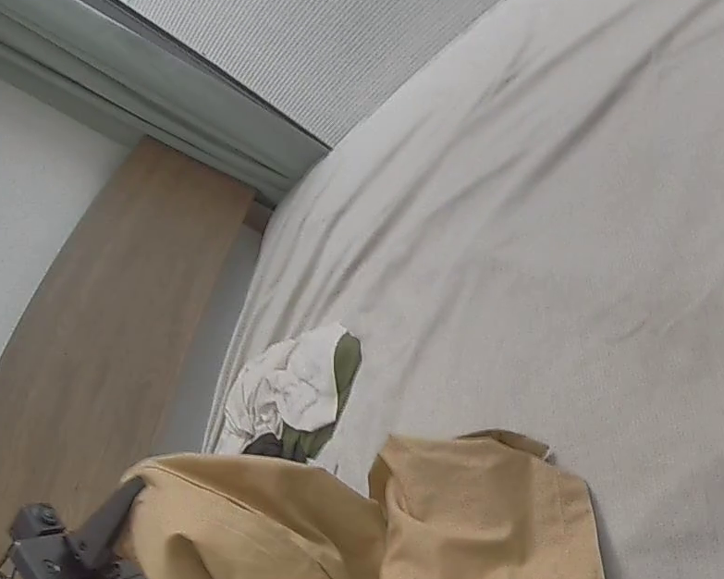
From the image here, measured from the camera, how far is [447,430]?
41.6cm

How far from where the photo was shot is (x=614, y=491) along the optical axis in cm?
24.9

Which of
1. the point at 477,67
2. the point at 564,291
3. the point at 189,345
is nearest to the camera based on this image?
the point at 564,291

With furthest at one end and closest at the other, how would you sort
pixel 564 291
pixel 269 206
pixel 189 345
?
1. pixel 269 206
2. pixel 189 345
3. pixel 564 291

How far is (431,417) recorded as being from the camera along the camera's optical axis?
447mm

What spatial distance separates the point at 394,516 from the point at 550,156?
39.6 cm

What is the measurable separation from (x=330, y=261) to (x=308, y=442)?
1.197ft

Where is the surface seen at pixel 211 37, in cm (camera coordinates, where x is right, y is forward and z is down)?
(-44.8, 133.4, -70.6)

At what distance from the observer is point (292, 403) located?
2.186ft

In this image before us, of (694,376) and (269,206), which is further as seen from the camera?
(269,206)

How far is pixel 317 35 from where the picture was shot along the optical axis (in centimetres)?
127.4

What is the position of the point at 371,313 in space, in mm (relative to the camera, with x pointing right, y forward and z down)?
(12, 656, 31)

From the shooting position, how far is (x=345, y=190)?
1054mm

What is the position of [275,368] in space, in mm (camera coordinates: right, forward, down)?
(-132, 731, 114)

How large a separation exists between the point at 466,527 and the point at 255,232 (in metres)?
1.446

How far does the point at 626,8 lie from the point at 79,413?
4.028ft

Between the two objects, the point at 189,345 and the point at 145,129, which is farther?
the point at 145,129

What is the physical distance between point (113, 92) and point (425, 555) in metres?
1.477

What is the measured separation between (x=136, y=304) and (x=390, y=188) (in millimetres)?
739

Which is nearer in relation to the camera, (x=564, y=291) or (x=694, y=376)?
(x=694, y=376)

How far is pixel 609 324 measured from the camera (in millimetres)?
317

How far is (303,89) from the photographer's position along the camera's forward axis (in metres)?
1.402

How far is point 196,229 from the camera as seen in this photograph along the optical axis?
1410mm
